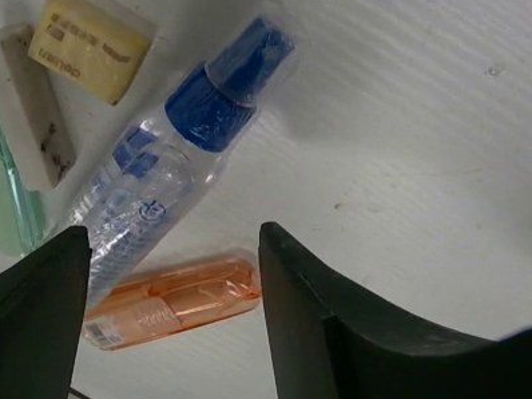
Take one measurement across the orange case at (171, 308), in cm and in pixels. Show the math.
True size ~ 2.7 cm
Edges: (161, 270), (179, 333)
Size in pixels = sqrt((179 - 161)**2 + (333 - 270)**2) = 66 px
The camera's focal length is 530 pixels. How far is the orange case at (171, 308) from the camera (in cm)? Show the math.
Distance = focal length * true size / size in pixels = 530 * 2.7 / 66 = 21.7 cm
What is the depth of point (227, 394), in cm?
25.2
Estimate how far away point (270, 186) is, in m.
0.19
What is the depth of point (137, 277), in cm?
22.4
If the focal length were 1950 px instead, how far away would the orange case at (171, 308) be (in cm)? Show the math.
Distance = focal length * true size / size in pixels = 1950 * 2.7 / 66 = 79.8 cm
